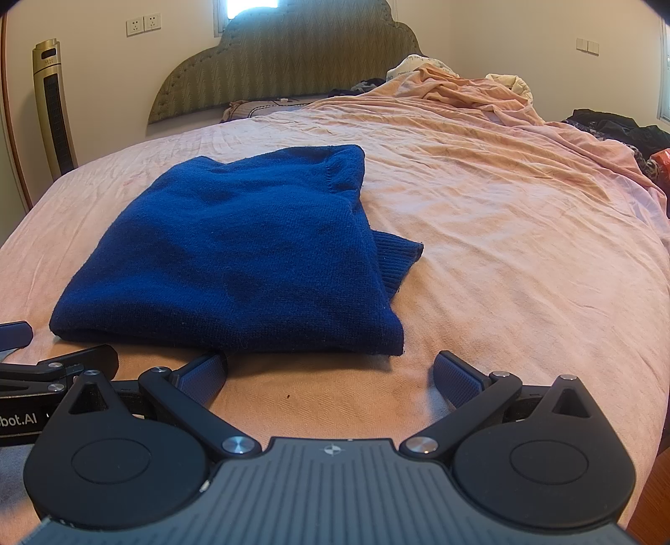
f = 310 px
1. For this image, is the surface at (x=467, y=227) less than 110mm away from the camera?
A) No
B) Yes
A)
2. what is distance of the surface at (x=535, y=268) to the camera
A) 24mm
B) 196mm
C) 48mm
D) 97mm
B)
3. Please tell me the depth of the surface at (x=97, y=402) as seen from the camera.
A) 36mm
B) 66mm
B)
